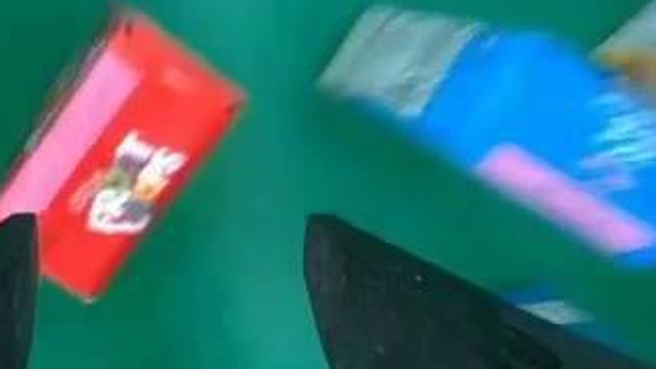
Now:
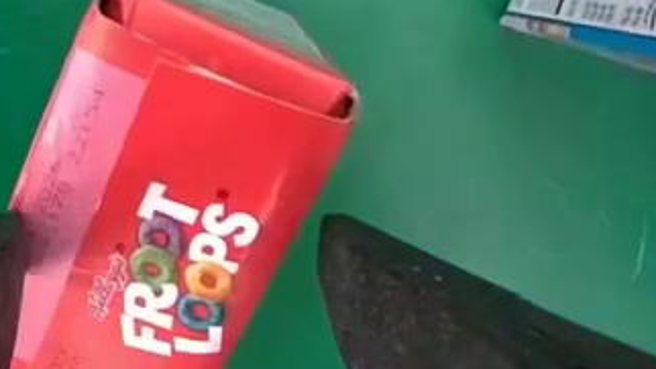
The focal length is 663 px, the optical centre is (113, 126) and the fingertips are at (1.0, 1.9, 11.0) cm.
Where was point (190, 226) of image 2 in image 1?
[146, 158]
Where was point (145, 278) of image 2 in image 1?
[112, 187]
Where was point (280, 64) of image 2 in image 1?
[209, 76]
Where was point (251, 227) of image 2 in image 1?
[180, 161]
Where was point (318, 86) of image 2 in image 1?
[225, 92]
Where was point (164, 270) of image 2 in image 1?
[124, 182]
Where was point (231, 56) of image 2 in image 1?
[187, 68]
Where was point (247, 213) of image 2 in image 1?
[179, 153]
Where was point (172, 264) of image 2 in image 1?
[130, 179]
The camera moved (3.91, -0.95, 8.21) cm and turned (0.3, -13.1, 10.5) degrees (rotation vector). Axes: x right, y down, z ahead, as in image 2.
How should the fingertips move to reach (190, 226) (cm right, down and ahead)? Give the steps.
In image 1: (146, 158)
Lens distortion: small
Corrected for the turn = (146, 158) rotated by (-0.3, 13.1, -10.5) degrees = (308, 142)
Shift in x = 308 − 190 = 118 px
Pixels from centre = 308 − 113 = 195 px
Depth = (focal length × move right − pixels from centre × move ahead) ÷ shift = (663 × 3.91 − 195 × 8.21) ÷ 118 = (2592.33 − 1600.95) ÷ 118 = 991.38 ÷ 118 = 8.4 cm
Right of the camera = (x − centre x) × depth ÷ focal length = (190 − 113) × 8.4 ÷ 663 = 1.0 cm
Down from the camera = (y − centre y) × depth ÷ focal length = (226 − 126) × 8.4 ÷ 663 = 1.3 cm
Offset = (right, down, depth) − fingertips = (1.0, 1.3, 8.4) − (1.0, 1.9, 11.0) = (0.0, -0.6, -2.6) cm
Between the fingers? maybe
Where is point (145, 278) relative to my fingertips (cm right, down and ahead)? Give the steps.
In image 1: (112, 187)
Lens distortion: small
Corrected for the turn = (112, 187) rotated by (-0.3, 13.1, -10.5) degrees = (277, 177)
Shift in x = 277 − 145 = 132 px
Pixels from centre = 277 − 113 = 164 px
Depth = (focal length × move right − pixels from centre × move ahead) ÷ shift = (663 × 3.91 − 164 × 8.21) ÷ 132 = (2592.33 − 1346.44) ÷ 132 = 1245.89 ÷ 132 = 9.4 cm
Right of the camera = (x − centre x) × depth ÷ focal length = (145 − 113) × 9.4 ÷ 663 = 0.5 cm
Down from the camera = (y − centre y) × depth ÷ focal length = (278 − 126) × 9.4 ÷ 663 = 2.2 cm
Offset = (right, down, depth) − fingertips = (0.5, 2.2, 9.4) − (1.0, 1.9, 11.0) = (-0.5, 0.3, -1.6) cm
Between the fingers? yes
